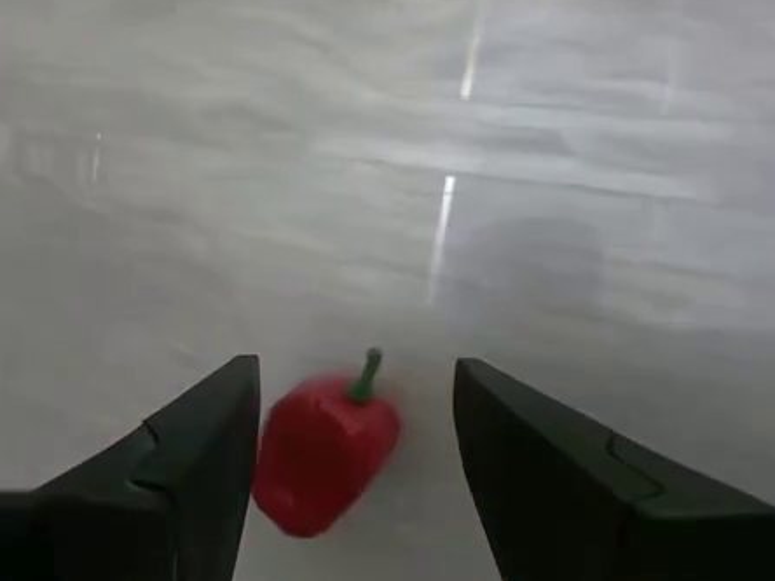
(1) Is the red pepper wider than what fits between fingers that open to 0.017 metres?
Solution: Yes.
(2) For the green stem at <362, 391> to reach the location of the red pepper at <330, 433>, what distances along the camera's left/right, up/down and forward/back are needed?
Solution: Left by 0.007 metres, down by 0.007 metres and back by 0.008 metres.
